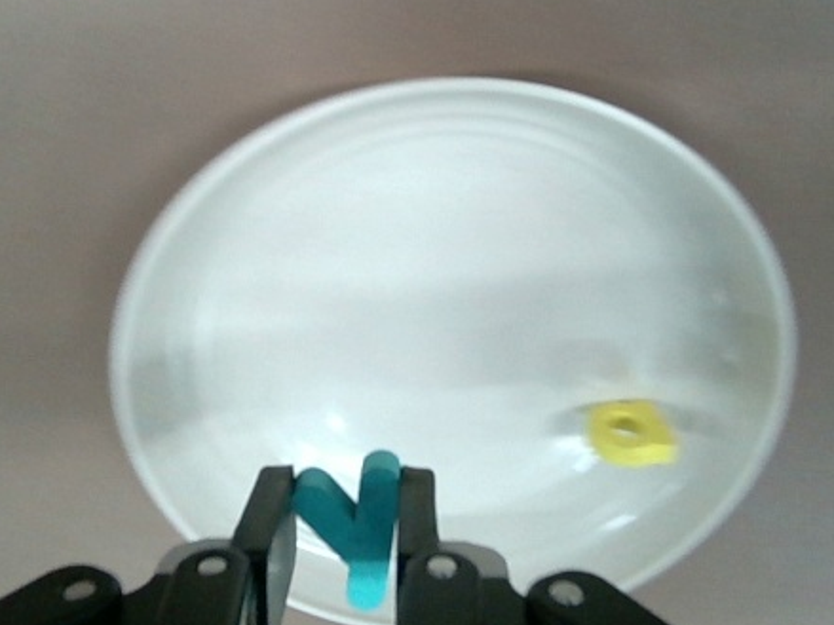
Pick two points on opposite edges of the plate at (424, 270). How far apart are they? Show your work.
Real size ≈ 19.3 cm
Opposite edges: (128, 276), (791, 375)
Size in pixels = √((791 - 128)² + (375 - 276)²) = 670 px
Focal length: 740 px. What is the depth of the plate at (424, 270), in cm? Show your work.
Depth = focal length × real size / size in pixels = 740 × 19.3 / 670 = 21.3 cm
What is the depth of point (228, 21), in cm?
19.6
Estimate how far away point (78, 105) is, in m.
0.206
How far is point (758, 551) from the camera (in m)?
0.280
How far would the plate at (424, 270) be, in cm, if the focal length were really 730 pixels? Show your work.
Depth = focal length × real size / size in pixels = 730 × 19.3 / 670 = 21.0 cm
